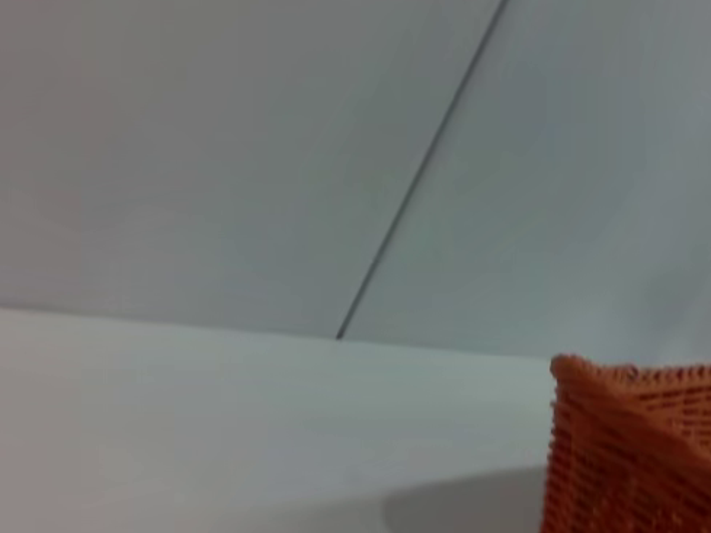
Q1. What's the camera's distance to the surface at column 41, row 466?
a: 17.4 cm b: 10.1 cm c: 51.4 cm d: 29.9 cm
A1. d

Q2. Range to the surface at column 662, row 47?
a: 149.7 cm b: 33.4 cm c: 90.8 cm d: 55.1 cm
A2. d

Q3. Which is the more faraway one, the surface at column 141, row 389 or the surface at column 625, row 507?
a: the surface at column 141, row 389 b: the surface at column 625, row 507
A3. a

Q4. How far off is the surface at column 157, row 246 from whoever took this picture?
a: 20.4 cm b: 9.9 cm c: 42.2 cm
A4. c

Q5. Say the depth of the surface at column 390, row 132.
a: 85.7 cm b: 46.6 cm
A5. b

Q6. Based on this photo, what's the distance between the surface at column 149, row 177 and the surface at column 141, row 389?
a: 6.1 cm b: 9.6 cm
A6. b

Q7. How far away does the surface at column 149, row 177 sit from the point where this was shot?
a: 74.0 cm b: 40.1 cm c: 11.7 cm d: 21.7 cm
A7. b

